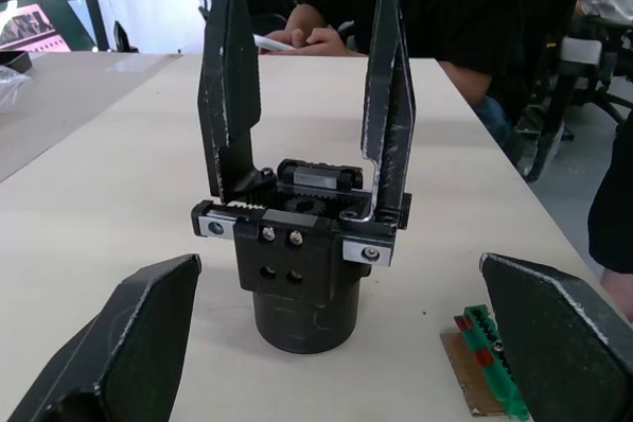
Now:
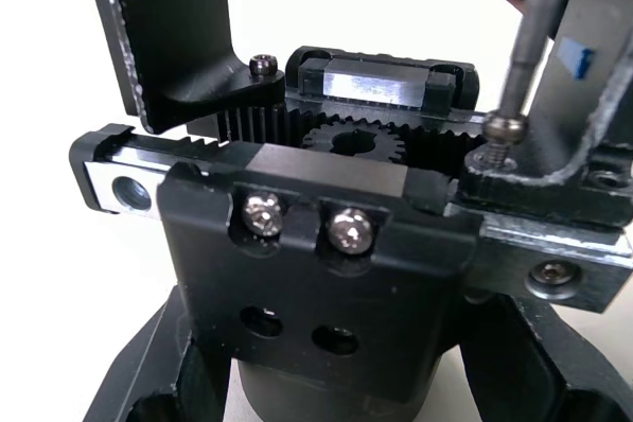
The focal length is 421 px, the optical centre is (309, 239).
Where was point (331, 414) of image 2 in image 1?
[299, 323]
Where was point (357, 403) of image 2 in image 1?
[311, 315]
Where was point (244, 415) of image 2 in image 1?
[256, 339]
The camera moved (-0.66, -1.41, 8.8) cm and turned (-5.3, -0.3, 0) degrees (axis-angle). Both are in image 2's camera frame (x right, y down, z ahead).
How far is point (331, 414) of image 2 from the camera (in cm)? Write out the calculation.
Match in image 1: (299, 323)
Lens distortion: small
With the camera's turn undone = (299, 323) rotated by (5.3, 0.3, 0) degrees = (301, 283)
Shift in y = 283 - 414 = -131 px
Pixels from centre = 283 - 239 = 44 px
Depth = (focal length * move down - pixels from centre * move ahead) / shift = (421 * (-1.41) - 44 * 8.8) / (-131) = (-593.61 - 387.2) / (-131) = -980.81 / (-131) = 7.5 cm
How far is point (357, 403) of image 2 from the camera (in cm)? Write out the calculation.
Match in image 1: (311, 315)
Lens distortion: small
With the camera's turn undone = (311, 315) rotated by (5.3, 0.3, 0) degrees = (313, 275)
Shift in y = 275 - 403 = -128 px
Pixels from centre = 275 - 239 = 36 px
Depth = (focal length * move down - pixels from centre * move ahead) / shift = (421 * (-1.41) - 36 * 8.8) / (-128) = (-593.61 - 316.8) / (-128) = -910.41 / (-128) = 7.1 cm
